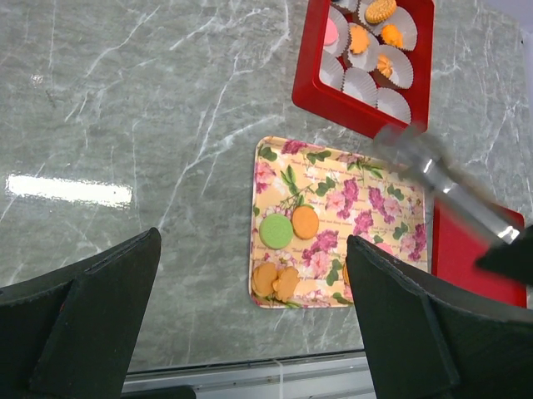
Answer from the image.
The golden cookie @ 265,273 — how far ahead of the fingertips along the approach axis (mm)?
About 95 mm along the axis.
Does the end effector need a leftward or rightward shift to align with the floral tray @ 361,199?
Hmm, right.
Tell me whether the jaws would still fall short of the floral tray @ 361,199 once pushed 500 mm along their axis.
No
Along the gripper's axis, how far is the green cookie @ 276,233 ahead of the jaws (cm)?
It's 14.8 cm.
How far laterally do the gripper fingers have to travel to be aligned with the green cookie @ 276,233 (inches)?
Approximately 0.7 in right.
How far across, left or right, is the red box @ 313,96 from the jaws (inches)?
2.6 in right, roughly.
